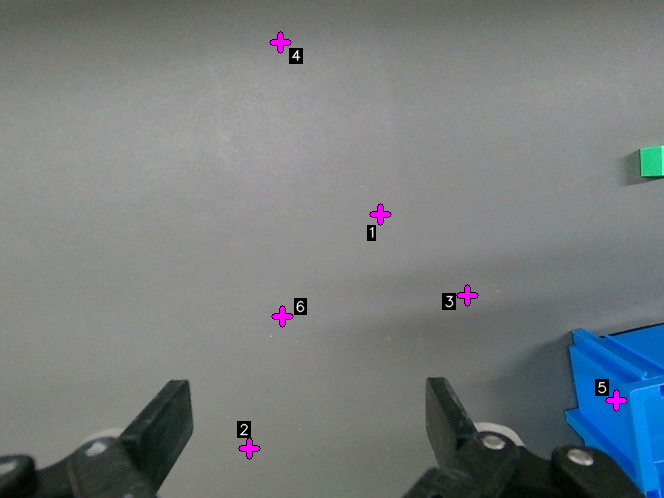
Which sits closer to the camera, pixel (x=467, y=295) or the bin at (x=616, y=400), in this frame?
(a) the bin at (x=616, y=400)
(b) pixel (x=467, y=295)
a
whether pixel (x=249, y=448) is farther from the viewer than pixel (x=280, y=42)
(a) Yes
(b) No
a
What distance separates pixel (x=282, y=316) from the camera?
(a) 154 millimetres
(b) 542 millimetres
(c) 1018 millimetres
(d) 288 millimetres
b
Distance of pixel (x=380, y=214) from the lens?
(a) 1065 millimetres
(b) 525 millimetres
b
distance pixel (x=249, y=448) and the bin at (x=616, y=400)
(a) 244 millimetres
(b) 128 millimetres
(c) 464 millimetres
c
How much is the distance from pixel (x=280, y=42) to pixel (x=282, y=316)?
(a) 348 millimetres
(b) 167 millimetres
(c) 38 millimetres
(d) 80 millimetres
a
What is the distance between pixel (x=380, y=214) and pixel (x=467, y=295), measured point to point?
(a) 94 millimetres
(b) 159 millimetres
b
